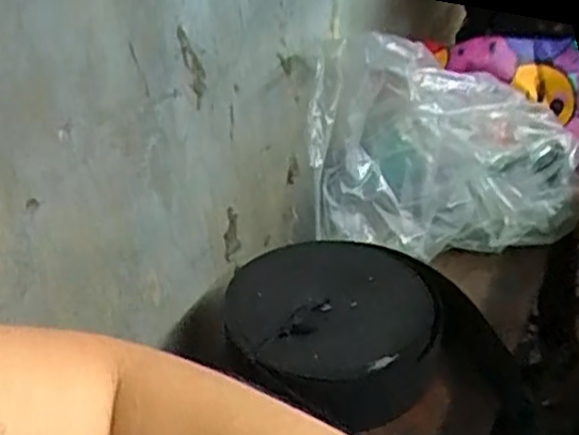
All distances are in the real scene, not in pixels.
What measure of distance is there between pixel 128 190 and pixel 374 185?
1.093 feet

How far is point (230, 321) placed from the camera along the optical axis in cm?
65.9

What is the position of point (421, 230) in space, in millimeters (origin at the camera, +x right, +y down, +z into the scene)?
(160, 16, 848)

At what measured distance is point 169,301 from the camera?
716 mm

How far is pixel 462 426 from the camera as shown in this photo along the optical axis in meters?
0.659

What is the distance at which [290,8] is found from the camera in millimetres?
829

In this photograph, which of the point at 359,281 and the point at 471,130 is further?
the point at 471,130

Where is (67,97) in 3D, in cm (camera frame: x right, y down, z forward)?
(-17.2, -9.3, 53.5)

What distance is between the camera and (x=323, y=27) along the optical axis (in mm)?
950

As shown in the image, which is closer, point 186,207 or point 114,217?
point 114,217

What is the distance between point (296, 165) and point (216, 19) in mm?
260

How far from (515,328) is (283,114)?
0.379 meters

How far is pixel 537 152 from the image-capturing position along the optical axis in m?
0.881

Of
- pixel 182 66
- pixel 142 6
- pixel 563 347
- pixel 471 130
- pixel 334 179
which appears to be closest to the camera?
pixel 142 6

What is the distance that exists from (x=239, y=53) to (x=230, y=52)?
1.7cm

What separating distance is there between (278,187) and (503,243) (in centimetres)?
28.9

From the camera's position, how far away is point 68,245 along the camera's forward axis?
59.5 cm

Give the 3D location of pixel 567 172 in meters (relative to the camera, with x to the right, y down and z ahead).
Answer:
(0.343, -0.055, 0.867)

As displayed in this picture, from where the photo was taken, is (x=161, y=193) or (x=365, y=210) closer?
(x=161, y=193)

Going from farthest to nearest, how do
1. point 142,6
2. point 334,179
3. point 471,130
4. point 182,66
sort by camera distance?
point 471,130, point 334,179, point 182,66, point 142,6

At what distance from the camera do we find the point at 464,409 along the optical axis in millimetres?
661

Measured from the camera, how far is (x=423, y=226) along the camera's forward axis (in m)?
0.862

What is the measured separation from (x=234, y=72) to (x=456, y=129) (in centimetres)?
30.0
